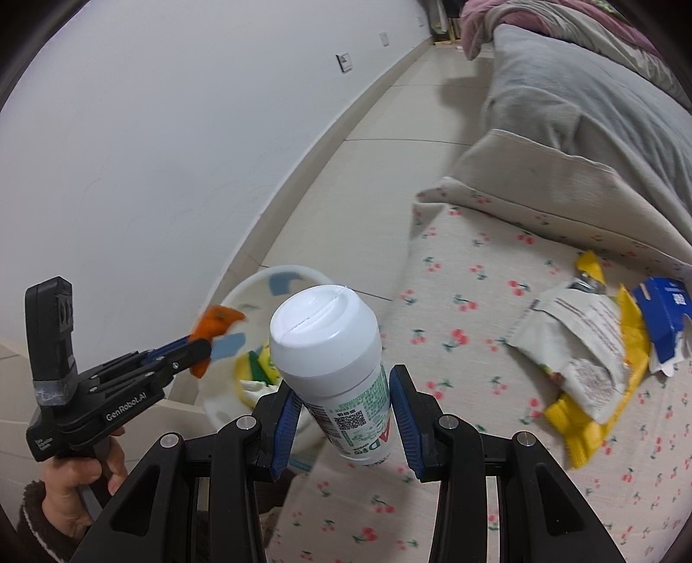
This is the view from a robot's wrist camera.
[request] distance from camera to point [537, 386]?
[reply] About 14.3 centimetres.
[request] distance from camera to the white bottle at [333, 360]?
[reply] About 7.9 centimetres.
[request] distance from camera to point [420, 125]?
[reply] About 79.2 centimetres.
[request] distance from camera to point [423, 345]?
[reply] About 18.2 centimetres.
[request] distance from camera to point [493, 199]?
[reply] About 18.0 centimetres.
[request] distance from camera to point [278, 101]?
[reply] About 59.1 centimetres.
